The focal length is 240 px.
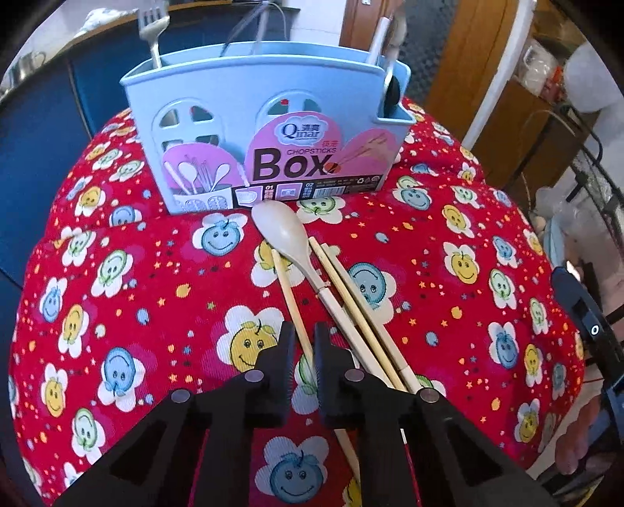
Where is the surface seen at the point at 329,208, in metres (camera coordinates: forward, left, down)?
(0.173, -0.017, -0.043)

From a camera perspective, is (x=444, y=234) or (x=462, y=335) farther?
(x=444, y=234)

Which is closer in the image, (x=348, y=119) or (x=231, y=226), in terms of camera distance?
(x=348, y=119)

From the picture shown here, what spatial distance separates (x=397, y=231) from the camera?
0.165 metres

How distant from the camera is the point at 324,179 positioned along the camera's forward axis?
16.7cm

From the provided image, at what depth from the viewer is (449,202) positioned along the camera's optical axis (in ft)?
0.636

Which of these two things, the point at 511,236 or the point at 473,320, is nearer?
the point at 473,320

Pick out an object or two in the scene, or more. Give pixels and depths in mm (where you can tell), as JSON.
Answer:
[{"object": "chopstick", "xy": [288, 291], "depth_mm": 132}, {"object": "blue box", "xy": [265, 116], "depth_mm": 110}, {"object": "pale spoon", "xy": [286, 233], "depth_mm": 143}, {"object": "red cloth", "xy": [155, 273], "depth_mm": 132}, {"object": "fork", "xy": [152, 31]}]

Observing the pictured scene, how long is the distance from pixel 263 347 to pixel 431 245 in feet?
0.449

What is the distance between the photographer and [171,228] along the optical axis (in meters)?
0.150

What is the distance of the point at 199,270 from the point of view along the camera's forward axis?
0.446 feet

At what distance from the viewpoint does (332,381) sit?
0.078m

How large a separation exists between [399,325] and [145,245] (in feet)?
0.574

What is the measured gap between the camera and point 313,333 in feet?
0.377

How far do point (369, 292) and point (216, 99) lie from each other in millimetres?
137

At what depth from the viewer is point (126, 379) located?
0.098 meters

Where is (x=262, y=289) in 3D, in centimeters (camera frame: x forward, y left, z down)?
(13.4, 2.5, 1.2)

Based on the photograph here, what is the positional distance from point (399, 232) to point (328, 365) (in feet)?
0.384
